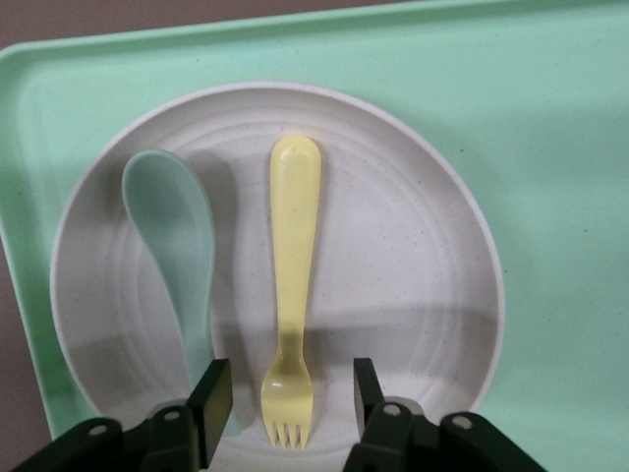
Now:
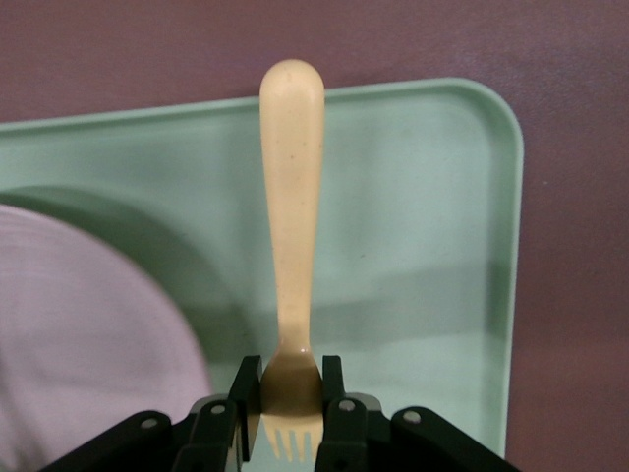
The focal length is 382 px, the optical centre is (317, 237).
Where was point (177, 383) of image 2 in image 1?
[424, 324]
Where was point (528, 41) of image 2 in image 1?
out of view
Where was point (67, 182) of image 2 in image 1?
[349, 87]
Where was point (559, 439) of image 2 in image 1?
out of view
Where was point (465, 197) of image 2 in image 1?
out of view
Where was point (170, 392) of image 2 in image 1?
[414, 335]
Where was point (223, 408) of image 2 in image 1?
on the gripper
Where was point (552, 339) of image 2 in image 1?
out of view
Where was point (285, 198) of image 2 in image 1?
moved
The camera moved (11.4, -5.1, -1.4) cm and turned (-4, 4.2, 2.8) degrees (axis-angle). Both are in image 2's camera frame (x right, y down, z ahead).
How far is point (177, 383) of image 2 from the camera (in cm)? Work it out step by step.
In image 1: (424, 324)
Lens distortion: small
Without the rotation = (424, 324) rotated by (4, -4.2, -2.8) degrees = (397, 291)
Disparity in x = 397 - 177 = 220 px
Pixels from centre = 397 - 317 = 80 px
Depth = (focal length × move right - pixels from centre × move ahead) / disparity = (382 × 11.4 - 80 × (-1.4)) / 220 = (4354.8 - (-112)) / 220 = 4466.8 / 220 = 20.3 cm
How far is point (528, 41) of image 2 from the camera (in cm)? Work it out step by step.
In image 1: out of view, so can't triangulate
Estimated depth ≈ 15.9 cm
